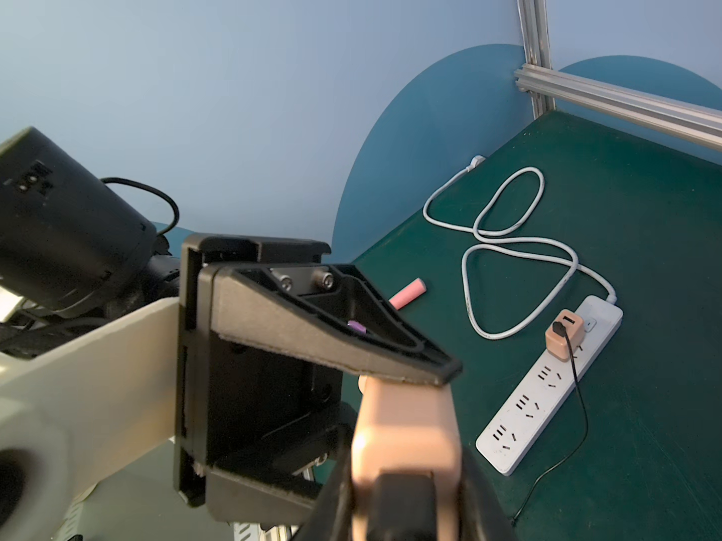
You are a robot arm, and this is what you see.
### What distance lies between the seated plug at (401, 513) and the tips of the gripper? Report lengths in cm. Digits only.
2.9

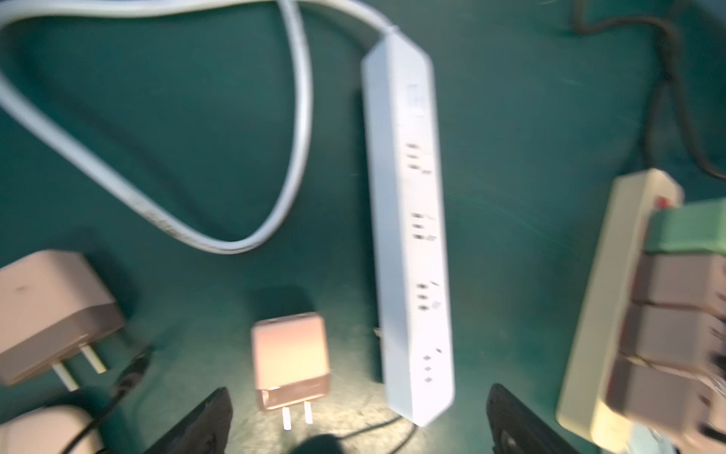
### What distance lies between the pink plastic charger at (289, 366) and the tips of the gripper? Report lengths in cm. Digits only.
6.3

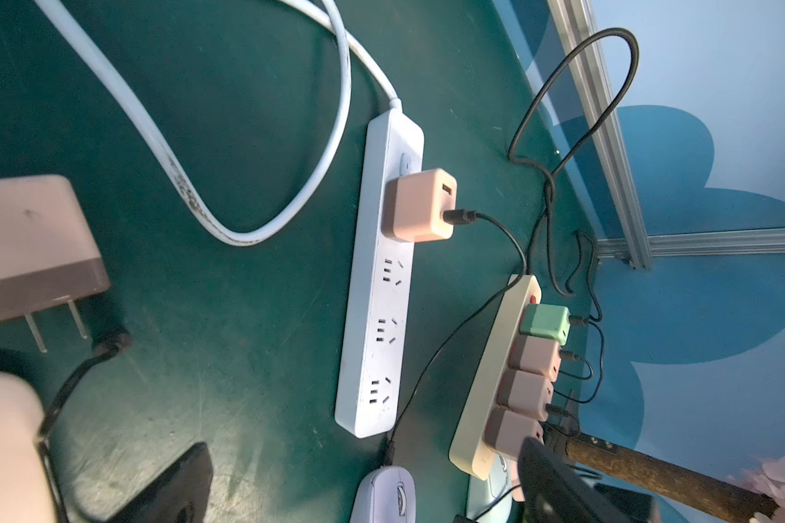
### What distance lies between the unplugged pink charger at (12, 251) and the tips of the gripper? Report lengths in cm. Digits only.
13.7

